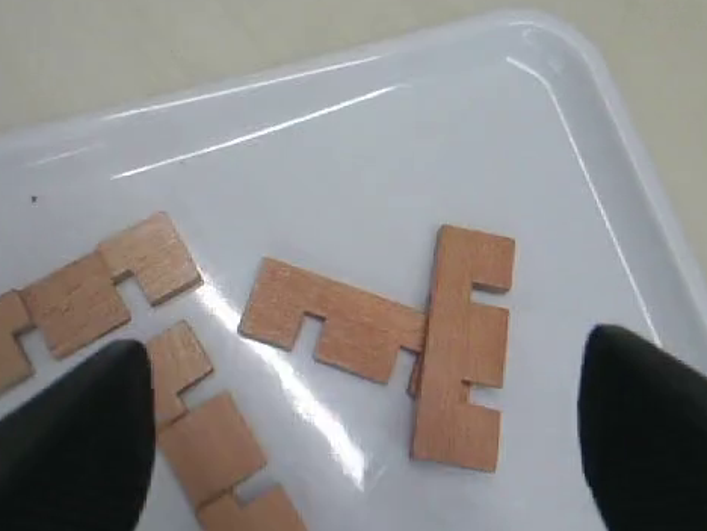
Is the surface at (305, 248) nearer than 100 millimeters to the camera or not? No
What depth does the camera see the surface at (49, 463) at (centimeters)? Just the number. 8.4
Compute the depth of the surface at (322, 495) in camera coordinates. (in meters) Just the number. 0.232
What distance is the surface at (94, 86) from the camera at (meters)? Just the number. 0.249
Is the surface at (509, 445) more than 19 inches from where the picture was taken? No
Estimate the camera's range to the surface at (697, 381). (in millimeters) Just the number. 99
